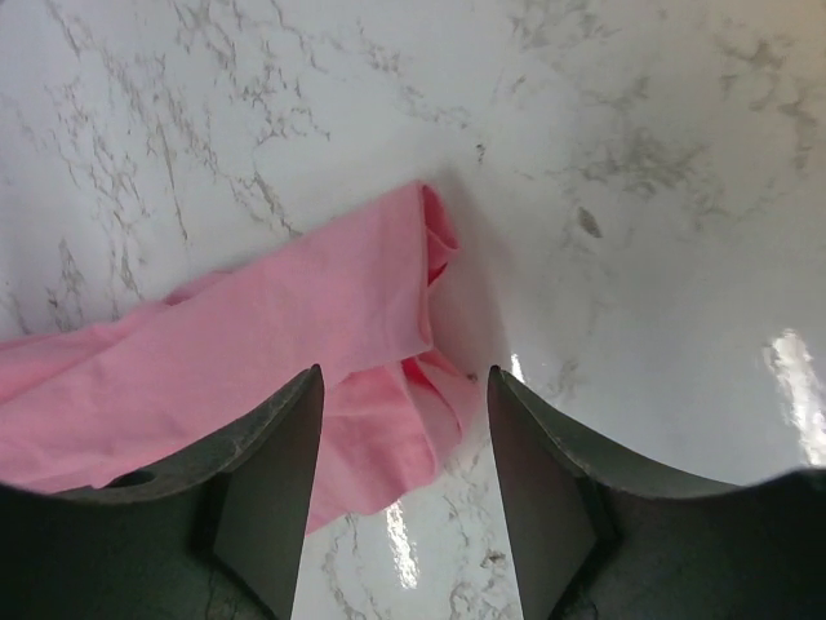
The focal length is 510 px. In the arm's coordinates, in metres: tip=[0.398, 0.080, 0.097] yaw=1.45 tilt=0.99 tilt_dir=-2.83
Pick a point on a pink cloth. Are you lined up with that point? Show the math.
Pink cloth: at (101, 401)
Going straight down, the gripper lands at: (502, 359)
Error right in the picture ≈ -0.220 m
Error up in the picture ≈ -0.030 m
Picture right, in the arm's axes = (cos(yaw), sin(yaw)) = (cos(1.45), sin(1.45)) = (0.121, 0.993)
Picture up, in the arm's axes = (-sin(yaw), cos(yaw)) = (-0.993, 0.121)
Move = error right × picture right + error up × picture up = -0.220 × (0.121, 0.993) + (-0.030) × (-0.993, 0.121) = (0.003, -0.222) m
Goal = tip + move = (0.398, 0.080) + (0.003, -0.222) = (0.401, -0.142) m
Distance to move = √(0.003² + (-0.222)²) = 0.222 m
Lined up (within 0.02 m)? 0.222 ≥ 0.02, so no
